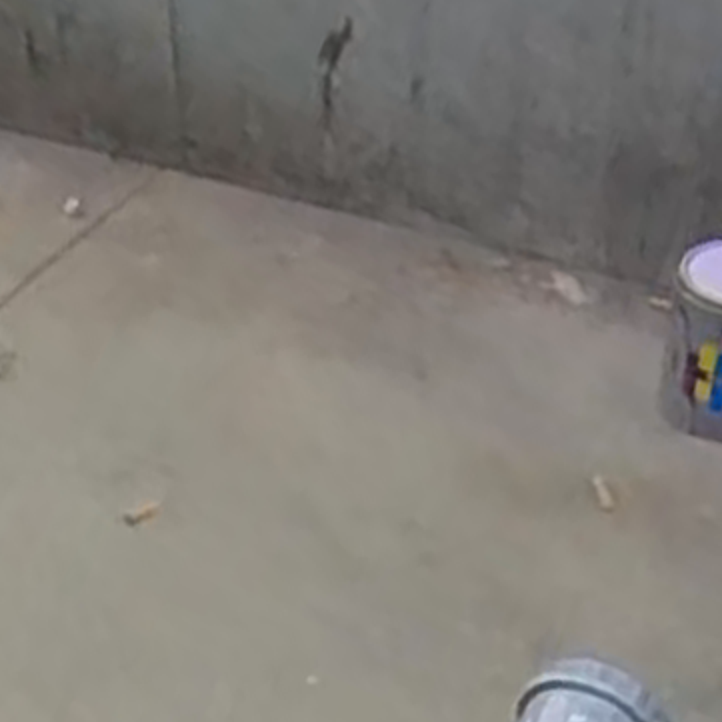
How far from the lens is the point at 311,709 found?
1066 mm

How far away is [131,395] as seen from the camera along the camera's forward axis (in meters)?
1.297

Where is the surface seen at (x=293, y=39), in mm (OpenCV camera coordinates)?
(-65, -311, 1533)

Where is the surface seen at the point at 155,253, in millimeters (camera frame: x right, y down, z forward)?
(-195, -102, 1506)

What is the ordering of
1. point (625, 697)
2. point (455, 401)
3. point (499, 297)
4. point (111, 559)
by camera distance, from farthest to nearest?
1. point (499, 297)
2. point (455, 401)
3. point (111, 559)
4. point (625, 697)

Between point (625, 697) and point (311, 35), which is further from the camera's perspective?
point (311, 35)

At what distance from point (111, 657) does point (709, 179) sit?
0.685m

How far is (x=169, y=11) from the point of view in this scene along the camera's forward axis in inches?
62.27

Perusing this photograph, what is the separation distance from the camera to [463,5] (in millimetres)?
1464

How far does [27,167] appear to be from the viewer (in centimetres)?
166.5

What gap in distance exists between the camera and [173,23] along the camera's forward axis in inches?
62.55

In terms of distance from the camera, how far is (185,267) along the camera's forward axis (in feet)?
4.877

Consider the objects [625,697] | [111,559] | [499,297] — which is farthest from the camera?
[499,297]

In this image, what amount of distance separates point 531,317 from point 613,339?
0.080 meters

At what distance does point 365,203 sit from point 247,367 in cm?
33.2

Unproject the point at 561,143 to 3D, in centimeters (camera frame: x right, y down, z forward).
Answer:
(18.7, -20.3, 146.2)

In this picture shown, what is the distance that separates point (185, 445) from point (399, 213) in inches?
16.54

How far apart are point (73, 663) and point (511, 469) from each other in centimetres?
37.2

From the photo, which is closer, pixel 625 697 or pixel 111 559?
pixel 625 697

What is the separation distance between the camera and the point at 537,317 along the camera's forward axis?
1476 mm

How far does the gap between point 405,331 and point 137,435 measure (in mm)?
275

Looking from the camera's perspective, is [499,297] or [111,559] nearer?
[111,559]

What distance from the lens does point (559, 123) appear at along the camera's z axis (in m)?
1.454
